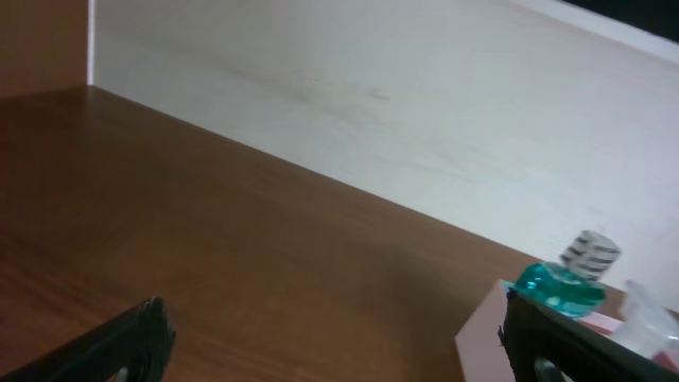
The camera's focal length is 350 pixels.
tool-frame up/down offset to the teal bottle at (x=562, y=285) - down 0.131 meters
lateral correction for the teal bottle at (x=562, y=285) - right 0.193 meters
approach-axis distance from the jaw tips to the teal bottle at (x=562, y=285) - 0.159 meters
